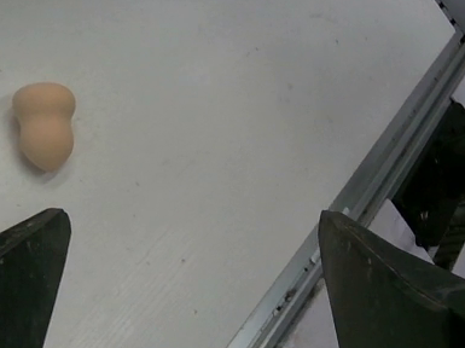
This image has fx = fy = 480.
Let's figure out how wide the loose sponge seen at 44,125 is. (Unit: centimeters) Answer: 3.3
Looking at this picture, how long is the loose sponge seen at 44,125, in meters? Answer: 0.056
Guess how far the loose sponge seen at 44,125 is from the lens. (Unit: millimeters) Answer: 293
